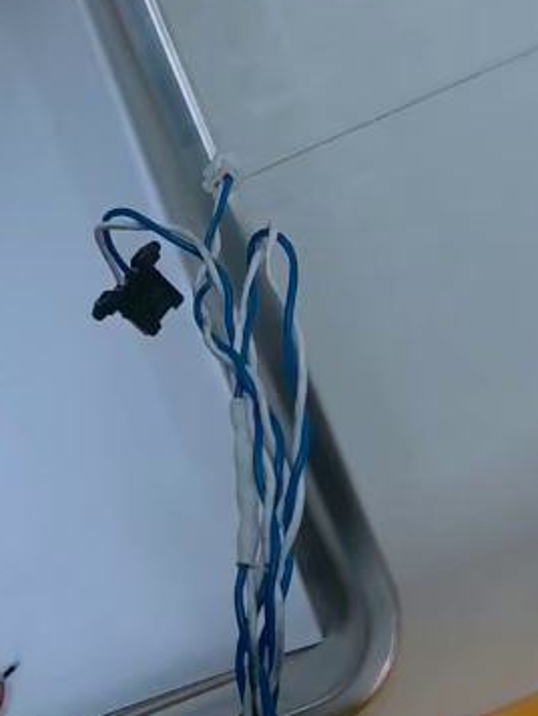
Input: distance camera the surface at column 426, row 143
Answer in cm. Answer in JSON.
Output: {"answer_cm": 28.7}
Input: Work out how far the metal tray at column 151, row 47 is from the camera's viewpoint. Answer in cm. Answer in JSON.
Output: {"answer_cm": 28.5}
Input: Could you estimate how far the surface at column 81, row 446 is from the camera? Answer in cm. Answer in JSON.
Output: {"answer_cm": 27.8}
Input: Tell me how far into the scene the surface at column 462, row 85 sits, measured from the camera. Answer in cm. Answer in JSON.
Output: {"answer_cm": 28.9}
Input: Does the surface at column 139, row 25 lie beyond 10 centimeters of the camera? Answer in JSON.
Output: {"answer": true}
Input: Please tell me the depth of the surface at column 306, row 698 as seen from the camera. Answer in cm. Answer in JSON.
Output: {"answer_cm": 25.0}
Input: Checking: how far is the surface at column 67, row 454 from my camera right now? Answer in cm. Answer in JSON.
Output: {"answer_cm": 27.8}
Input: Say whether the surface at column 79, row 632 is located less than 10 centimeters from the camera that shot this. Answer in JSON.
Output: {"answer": false}
